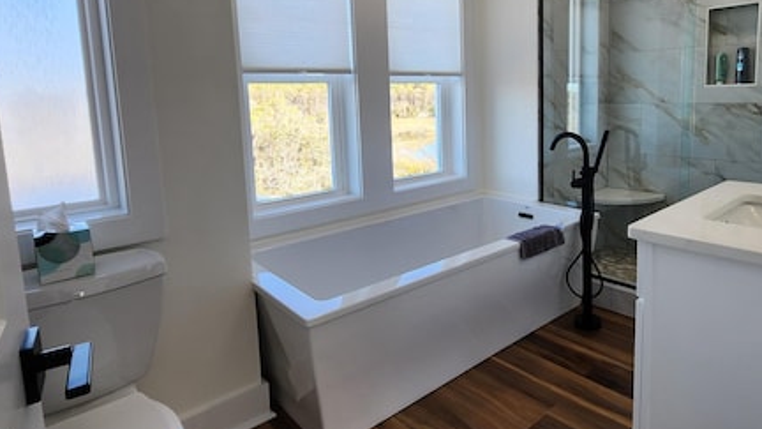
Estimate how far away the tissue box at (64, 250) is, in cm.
137.0
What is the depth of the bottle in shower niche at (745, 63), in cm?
310.5
